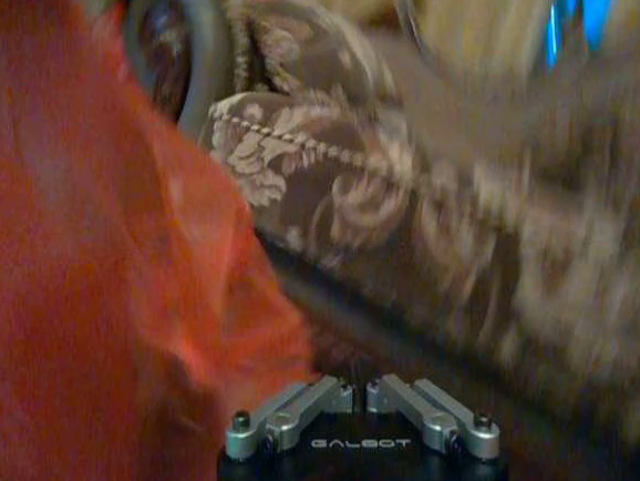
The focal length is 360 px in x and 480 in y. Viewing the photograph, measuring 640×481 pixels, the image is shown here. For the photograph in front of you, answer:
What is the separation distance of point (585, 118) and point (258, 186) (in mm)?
1004

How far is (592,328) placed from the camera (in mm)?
513

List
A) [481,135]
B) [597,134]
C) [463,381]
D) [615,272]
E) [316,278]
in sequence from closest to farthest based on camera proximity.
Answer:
1. [615,272]
2. [463,381]
3. [316,278]
4. [597,134]
5. [481,135]

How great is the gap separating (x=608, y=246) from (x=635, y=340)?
109mm

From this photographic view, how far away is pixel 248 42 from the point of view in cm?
84.6

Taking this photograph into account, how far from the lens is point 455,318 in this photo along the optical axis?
1.894 ft

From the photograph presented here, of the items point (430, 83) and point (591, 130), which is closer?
point (591, 130)

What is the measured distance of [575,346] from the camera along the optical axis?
0.52m

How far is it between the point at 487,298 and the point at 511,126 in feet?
3.10

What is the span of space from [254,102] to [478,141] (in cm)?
91.3

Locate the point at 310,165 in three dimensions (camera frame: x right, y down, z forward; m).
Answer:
(-0.017, -0.104, 0.677)

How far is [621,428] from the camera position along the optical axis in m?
0.50

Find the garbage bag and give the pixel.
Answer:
(105, 290)

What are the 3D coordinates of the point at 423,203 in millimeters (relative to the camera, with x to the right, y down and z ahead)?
(175, -47, 604)

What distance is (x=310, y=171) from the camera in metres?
0.68

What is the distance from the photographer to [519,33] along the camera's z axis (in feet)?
5.77

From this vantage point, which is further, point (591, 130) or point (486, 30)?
point (486, 30)

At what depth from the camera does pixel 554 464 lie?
1.855 ft
